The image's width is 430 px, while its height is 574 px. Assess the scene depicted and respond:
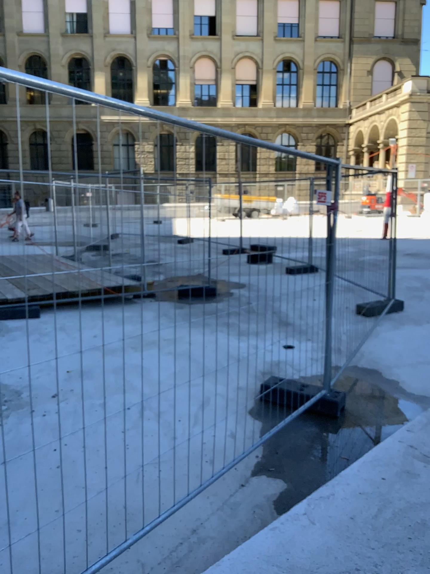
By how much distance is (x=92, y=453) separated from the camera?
3.21 meters

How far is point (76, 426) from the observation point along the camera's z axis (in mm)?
3619

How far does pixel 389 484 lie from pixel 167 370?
261 centimetres

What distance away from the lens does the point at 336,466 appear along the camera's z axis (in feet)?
10.2

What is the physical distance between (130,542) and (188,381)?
7.14 feet

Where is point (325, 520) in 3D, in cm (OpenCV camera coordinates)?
(52, 112, 231)

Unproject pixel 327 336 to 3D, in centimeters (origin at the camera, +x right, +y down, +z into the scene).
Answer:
(83, 38, 363)

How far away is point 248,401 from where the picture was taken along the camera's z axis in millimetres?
4051

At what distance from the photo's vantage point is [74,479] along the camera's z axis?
9.50 ft

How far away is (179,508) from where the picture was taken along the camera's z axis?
2596 mm

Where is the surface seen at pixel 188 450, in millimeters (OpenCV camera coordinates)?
(-188, 1116, 3262)

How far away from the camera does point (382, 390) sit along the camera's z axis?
4.29 metres

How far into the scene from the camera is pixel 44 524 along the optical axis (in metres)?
2.51

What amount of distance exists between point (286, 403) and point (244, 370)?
91cm

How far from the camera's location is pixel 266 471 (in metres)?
3.05

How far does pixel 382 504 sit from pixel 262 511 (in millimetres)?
642
